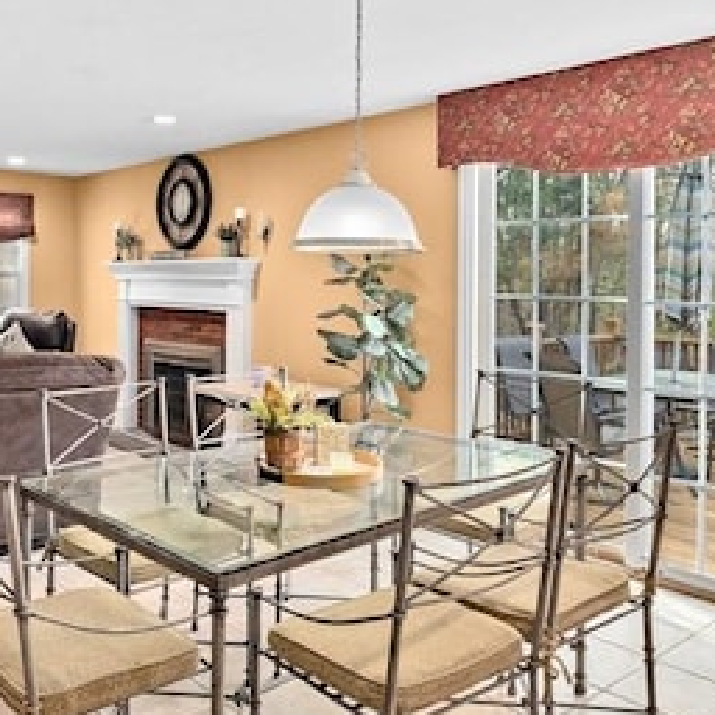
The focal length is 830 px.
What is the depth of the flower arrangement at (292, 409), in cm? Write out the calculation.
Opposite edges: (247, 411), (325, 411)
Real span ≈ 24.8 cm
Apparent span = 325 - 247 = 78 px
Depth = focal length × real span / apparent span = 830 × 24.8 / 78 = 263.9 cm
